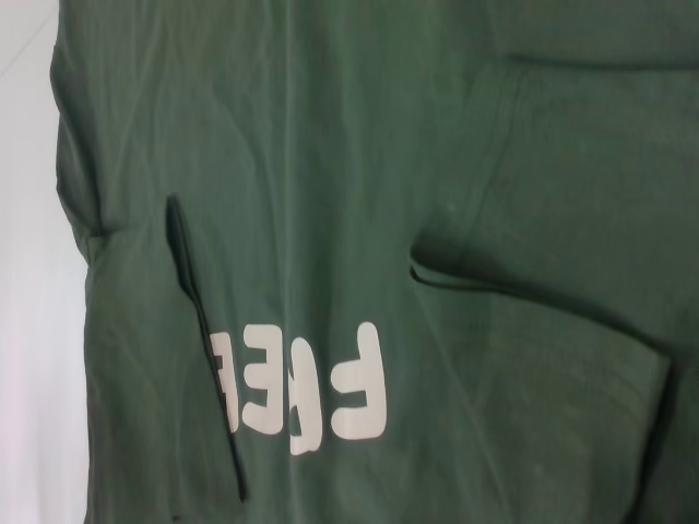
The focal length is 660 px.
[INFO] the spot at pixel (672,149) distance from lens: 0.186 meters
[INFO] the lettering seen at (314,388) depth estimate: 0.292 meters
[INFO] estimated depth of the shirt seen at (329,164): 0.295 meters
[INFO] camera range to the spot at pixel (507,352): 0.223 meters
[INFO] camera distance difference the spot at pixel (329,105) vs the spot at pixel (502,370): 0.073 meters
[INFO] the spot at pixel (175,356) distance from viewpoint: 0.390 meters
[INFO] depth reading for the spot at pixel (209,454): 0.361 meters
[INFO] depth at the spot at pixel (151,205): 0.421 meters
